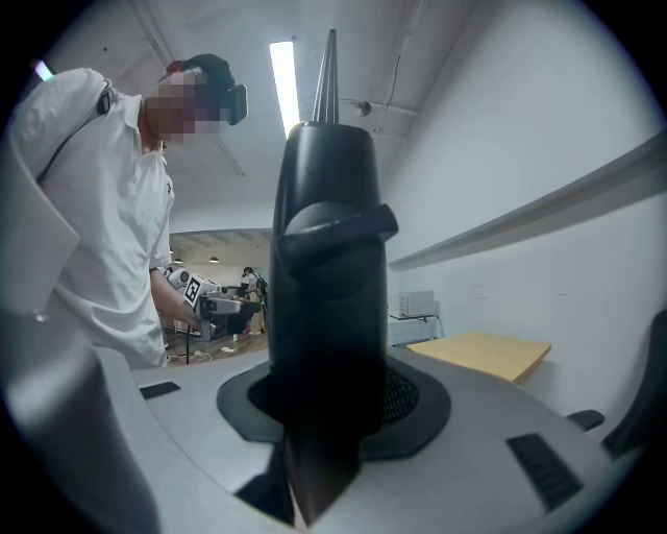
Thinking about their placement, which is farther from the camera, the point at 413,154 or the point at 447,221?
the point at 413,154

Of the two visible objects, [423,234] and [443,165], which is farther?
[423,234]

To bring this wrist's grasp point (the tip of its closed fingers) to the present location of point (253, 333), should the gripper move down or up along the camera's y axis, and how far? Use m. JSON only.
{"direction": "down", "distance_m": 1.434}

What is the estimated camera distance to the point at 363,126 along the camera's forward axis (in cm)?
185.3

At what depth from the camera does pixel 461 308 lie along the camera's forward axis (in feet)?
3.691

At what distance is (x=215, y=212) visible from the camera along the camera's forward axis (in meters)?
2.796

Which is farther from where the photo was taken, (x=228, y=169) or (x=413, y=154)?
(x=228, y=169)

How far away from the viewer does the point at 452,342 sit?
2.561 ft

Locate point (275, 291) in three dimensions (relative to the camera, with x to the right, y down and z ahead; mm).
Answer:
(-24, 11, 62)

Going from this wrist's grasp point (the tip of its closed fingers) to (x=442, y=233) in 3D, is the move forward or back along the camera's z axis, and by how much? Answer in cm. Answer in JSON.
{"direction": "forward", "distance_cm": 119.5}

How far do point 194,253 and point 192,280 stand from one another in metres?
6.336

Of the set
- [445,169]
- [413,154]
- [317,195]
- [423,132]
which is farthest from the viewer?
[413,154]

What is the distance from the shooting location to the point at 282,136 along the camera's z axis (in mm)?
1945

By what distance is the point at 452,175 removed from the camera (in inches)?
41.87

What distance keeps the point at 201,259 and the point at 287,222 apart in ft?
21.282

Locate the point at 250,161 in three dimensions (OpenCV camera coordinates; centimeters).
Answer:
(-156.2, -194.7, 241.9)

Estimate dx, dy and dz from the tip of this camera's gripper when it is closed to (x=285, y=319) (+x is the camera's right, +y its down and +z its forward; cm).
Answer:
(-1.3, -3.1, -4.6)

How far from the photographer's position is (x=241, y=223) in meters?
2.861

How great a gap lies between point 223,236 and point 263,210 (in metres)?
2.817

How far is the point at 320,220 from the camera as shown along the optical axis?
2.38 inches

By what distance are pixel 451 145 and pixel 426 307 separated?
60.39 inches

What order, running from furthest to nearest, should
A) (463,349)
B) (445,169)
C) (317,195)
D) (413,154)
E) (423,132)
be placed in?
(413,154) > (423,132) > (445,169) > (463,349) > (317,195)

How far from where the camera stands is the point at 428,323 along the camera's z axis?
136.2cm

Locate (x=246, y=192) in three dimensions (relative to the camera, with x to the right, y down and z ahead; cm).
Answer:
(-185.8, -154.4, 290.4)

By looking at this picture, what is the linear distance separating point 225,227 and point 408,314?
3.488m

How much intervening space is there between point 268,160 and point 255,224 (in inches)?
49.56

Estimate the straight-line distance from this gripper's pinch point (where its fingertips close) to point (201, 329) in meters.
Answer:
0.369
